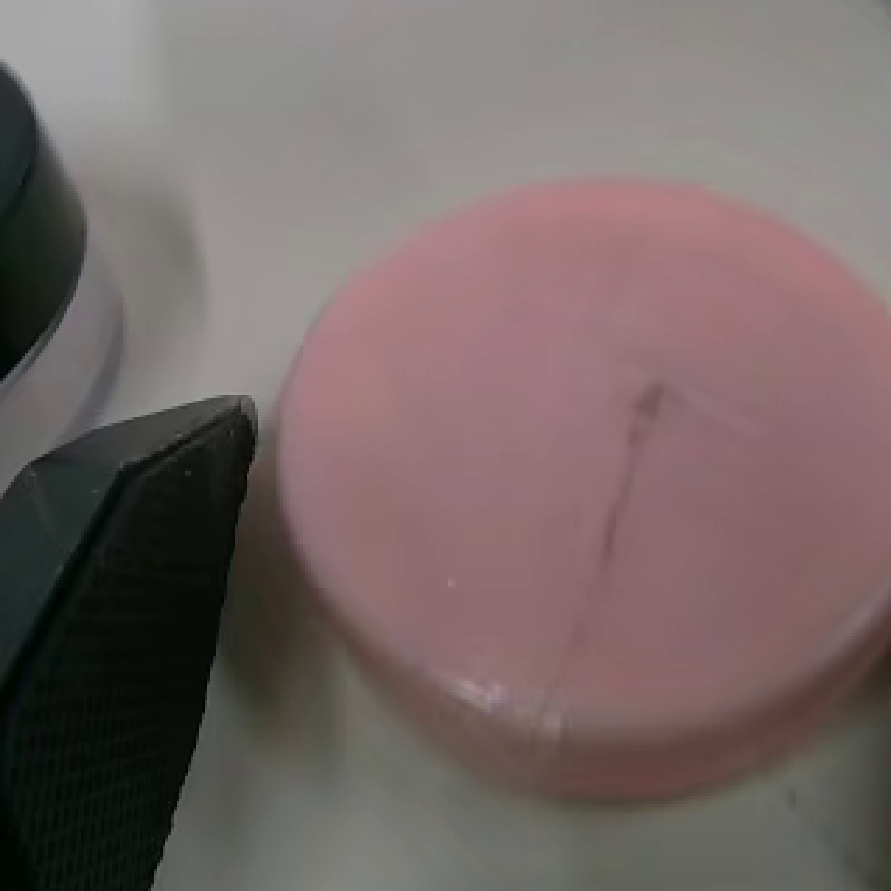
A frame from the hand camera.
Does the loose makeup sponge seen at [612, 474] surpass 0.95 inches in width?
[1] No [2] Yes
Answer: 2
From this vantage point, how far off is the loose makeup sponge seen at [612, 474]?
[1] 1.8 inches [2] 3.5 inches
Answer: 2
